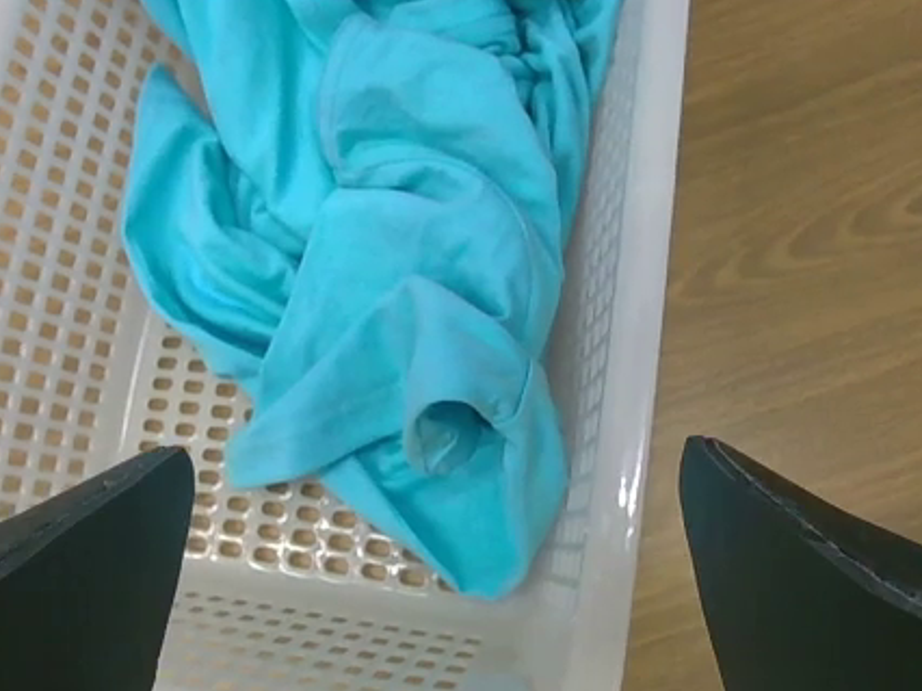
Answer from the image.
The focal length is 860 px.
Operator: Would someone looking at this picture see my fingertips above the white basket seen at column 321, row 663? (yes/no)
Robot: yes
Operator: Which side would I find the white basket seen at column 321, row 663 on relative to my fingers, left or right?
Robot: left
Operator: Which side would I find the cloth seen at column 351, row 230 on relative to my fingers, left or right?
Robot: left
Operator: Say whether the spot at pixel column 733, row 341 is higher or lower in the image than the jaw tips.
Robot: higher
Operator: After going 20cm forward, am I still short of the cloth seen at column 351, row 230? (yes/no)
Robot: no
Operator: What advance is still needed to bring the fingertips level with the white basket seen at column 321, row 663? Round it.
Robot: 2cm
